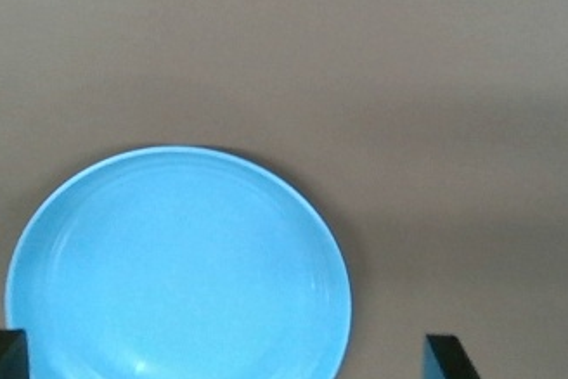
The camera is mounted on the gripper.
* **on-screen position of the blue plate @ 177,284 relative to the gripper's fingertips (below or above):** above
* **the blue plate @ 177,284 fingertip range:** 10 inches
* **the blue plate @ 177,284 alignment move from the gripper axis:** 2 inches to the left and 3 inches down
